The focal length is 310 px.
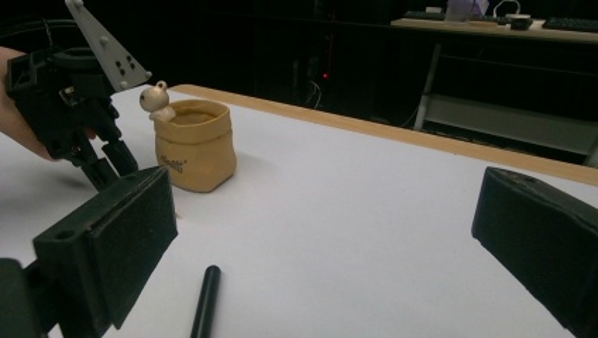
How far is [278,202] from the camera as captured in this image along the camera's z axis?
30.7cm

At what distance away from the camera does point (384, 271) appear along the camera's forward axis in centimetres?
23.5

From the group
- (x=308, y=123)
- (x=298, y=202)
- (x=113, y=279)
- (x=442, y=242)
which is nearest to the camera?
(x=113, y=279)

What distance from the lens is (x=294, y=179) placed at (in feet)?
1.121

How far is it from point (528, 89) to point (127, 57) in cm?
163.1

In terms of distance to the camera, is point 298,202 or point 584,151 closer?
point 298,202

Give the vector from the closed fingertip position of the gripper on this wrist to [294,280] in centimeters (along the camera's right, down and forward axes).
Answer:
(-1.2, 7.7, 11.4)

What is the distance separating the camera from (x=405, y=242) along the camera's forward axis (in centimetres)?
26.0

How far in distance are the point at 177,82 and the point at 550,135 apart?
1767 mm

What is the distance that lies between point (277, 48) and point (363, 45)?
0.452 m

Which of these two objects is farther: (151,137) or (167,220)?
(151,137)

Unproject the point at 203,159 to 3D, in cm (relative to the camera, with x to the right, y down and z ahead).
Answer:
(-9.2, -0.9, 29.8)

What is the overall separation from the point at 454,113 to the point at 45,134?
1668 millimetres

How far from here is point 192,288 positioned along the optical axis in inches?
8.67

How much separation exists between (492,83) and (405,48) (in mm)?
469

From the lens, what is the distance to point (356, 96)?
170.2 cm

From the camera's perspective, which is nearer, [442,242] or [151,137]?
[442,242]

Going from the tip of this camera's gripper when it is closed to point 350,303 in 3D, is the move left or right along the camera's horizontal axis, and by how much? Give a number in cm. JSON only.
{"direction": "right", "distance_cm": 2.7}

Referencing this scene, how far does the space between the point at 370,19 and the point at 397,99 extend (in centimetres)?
46.5

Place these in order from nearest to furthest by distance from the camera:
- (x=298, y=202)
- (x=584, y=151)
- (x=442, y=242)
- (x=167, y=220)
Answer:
(x=167, y=220) < (x=442, y=242) < (x=298, y=202) < (x=584, y=151)

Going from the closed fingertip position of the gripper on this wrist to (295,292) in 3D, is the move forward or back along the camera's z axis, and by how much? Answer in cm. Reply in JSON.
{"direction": "forward", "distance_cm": 10.5}

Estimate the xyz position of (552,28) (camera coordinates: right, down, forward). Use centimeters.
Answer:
(86.3, -47.7, 103.6)

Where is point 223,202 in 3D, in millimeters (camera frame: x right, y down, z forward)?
(-74, 33, 306)

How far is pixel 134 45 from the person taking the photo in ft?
4.165

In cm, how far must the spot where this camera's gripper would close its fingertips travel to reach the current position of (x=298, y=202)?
19.7

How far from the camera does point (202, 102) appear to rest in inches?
13.21

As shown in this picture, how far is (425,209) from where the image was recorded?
0.985ft
